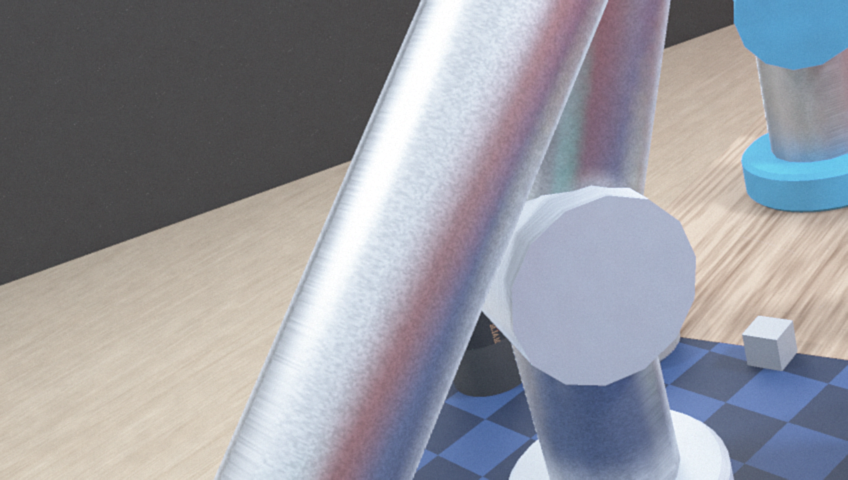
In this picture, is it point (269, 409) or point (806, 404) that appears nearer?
point (269, 409)

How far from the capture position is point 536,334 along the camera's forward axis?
1.623ft

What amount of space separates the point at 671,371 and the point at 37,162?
3.76m

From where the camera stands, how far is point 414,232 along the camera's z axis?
1.340 ft

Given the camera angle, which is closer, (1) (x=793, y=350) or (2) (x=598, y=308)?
(2) (x=598, y=308)

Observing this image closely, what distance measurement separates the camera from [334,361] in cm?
40.2

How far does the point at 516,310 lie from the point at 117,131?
3867 mm

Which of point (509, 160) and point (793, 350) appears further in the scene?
point (793, 350)

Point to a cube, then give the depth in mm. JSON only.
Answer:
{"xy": [770, 343], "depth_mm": 690}

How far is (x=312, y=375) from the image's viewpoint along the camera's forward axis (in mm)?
404

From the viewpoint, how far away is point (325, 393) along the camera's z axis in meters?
0.40

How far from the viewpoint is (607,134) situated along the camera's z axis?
490mm

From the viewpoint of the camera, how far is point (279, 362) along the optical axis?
1.363 ft

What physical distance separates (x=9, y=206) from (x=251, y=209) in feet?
3.02

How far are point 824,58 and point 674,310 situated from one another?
0.40 metres

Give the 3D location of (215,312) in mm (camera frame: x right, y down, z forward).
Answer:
(-662, 230, 3407)

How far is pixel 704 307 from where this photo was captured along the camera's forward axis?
2.597 ft

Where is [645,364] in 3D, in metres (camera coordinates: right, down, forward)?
(0.107, 0.060, 0.518)
